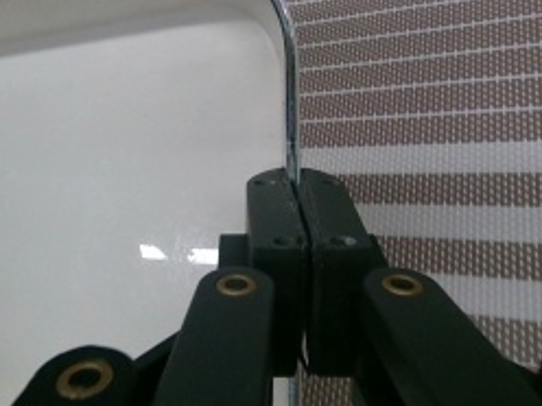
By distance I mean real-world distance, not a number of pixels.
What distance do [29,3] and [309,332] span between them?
12.4cm

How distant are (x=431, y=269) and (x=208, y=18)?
0.102 metres

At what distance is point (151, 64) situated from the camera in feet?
0.458

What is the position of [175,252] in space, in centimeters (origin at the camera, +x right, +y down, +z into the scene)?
(-2.6, 1.3, 12.8)

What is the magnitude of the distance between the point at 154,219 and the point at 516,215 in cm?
10.9

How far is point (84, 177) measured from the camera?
0.147m

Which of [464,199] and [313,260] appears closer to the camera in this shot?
[313,260]

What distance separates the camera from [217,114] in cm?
12.7

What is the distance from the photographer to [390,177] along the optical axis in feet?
0.548

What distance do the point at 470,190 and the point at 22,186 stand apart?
14.9cm

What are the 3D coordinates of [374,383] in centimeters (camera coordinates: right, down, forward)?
(1.5, 2.6, 7.1)

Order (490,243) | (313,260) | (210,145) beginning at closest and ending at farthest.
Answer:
(313,260)
(210,145)
(490,243)

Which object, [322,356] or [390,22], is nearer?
[322,356]

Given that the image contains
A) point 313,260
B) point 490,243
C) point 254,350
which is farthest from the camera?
point 490,243

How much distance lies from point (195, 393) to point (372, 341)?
28 mm

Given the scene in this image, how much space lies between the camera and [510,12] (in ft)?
0.566

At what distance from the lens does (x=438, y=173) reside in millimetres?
161

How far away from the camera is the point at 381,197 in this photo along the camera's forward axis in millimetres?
166

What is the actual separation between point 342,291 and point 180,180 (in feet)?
0.226

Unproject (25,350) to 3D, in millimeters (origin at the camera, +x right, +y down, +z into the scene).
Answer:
(-79, 48, 152)

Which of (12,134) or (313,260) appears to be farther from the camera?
(12,134)

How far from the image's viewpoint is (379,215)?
16.4 cm

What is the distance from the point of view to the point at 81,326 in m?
0.141
